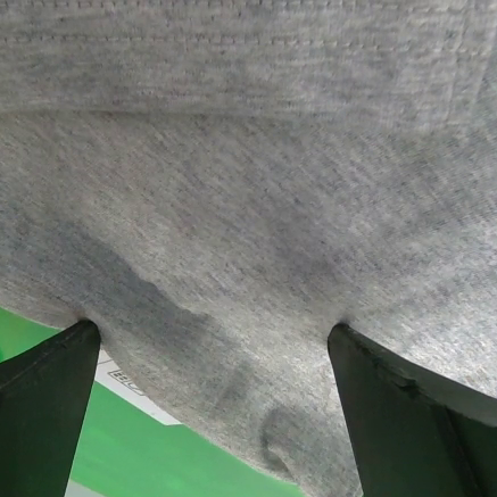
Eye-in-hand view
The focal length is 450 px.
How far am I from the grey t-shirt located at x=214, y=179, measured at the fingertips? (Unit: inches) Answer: 2.2 inches
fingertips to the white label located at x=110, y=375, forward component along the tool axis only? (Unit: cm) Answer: 0.6 centimeters
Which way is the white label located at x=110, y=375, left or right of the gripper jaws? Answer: left
